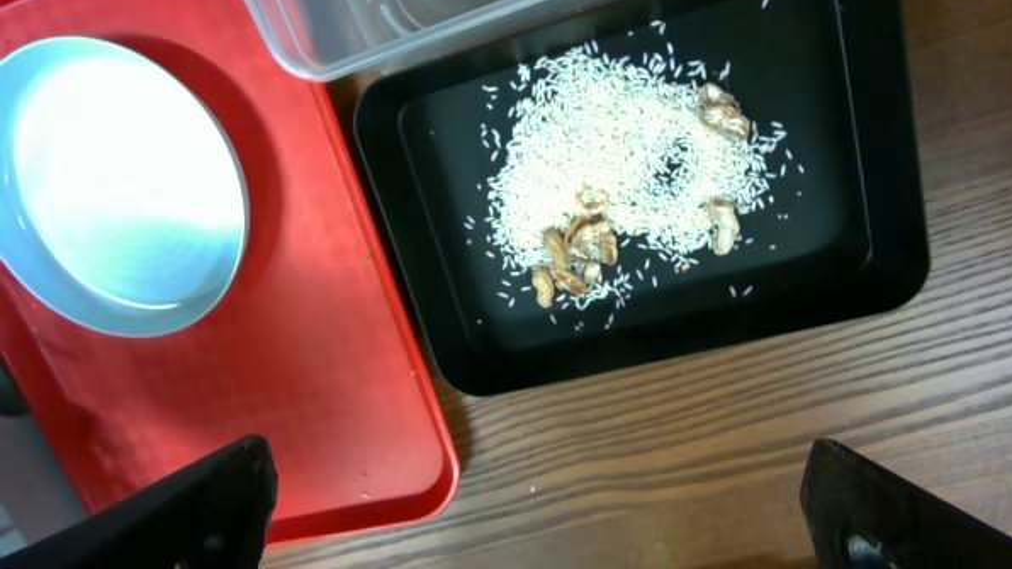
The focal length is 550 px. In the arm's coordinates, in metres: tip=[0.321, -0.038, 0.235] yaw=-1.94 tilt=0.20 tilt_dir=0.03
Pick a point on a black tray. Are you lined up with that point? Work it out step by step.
Black tray: at (812, 48)
Where the gripper would land: (571, 223)
Offset right in the picture ≈ 0.126 m
Offset up in the picture ≈ 0.097 m
Picture right, in the arm's axes = (cos(yaw), sin(yaw)) = (cos(-1.94), sin(-1.94)) = (-0.361, -0.933)
Picture up, in the arm's axes = (-sin(yaw), cos(yaw)) = (0.933, -0.361)
Move = offset right × picture right + offset up × picture up = 0.126 × (-0.361, -0.933) + 0.097 × (0.933, -0.361) = (0.045, -0.153) m
New position = tip + move = (0.321, -0.038) + (0.045, -0.153) = (0.366, -0.191) m
Distance to move = √(0.045² + (-0.153)²) = 0.159 m
Lined up (within 0.02 m)? 0.159 ≥ 0.02, so no
